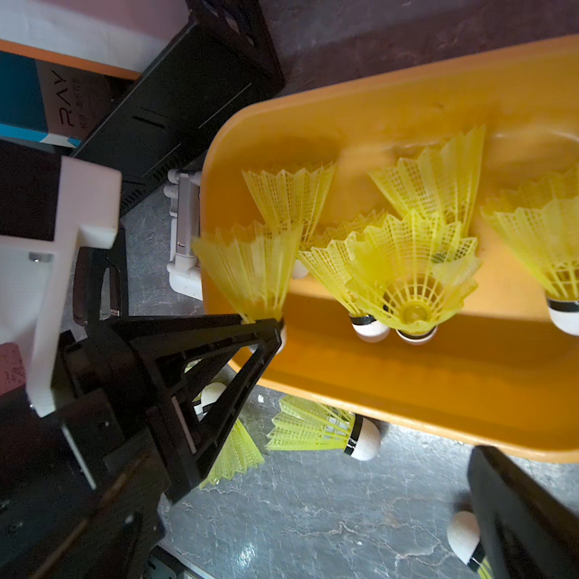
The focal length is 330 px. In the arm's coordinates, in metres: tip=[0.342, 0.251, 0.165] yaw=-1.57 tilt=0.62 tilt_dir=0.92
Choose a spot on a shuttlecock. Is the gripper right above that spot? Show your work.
Shuttlecock: pixel (558, 220)
Spot straight below the gripper: (421, 342)
Error right in the picture ≈ 0.064 m
Error up in the picture ≈ 0.071 m
Picture right, in the arm's axes = (cos(yaw), sin(yaw)) = (cos(-1.57), sin(-1.57)) = (0.001, -1.000)
Picture up, in the arm's axes = (-sin(yaw), cos(yaw)) = (1.000, 0.001)
Move = error right * picture right + error up * picture up = 0.064 * (0.001, -1.000) + 0.071 * (1.000, 0.001) = (0.071, -0.064) m
Target = tip + move = (0.342, 0.251) + (0.071, -0.064) = (0.413, 0.187) m
Length of the move = sqrt(0.071^2 + (-0.064)^2) = 0.096 m
Lined up (within 0.02 m)? 0.096 >= 0.02, so no
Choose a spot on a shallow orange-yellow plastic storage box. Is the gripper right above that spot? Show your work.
Shallow orange-yellow plastic storage box: pixel (520, 387)
Spot straight below the gripper: (421, 342)
Error right in the picture ≈ 0.057 m
Error up in the picture ≈ -0.014 m
Picture right, in the arm's axes = (cos(yaw), sin(yaw)) = (cos(-1.57), sin(-1.57)) = (0.001, -1.000)
Picture up, in the arm's axes = (-sin(yaw), cos(yaw)) = (1.000, 0.001)
Move = error right * picture right + error up * picture up = 0.057 * (0.001, -1.000) + (-0.014) * (1.000, 0.001) = (-0.014, -0.057) m
Target = tip + move = (0.342, 0.251) + (-0.014, -0.057) = (0.328, 0.194) m
Length of the move = sqrt((-0.014)^2 + (-0.057)^2) = 0.059 m
Lined up (within 0.02 m)? 0.059 >= 0.02, so no
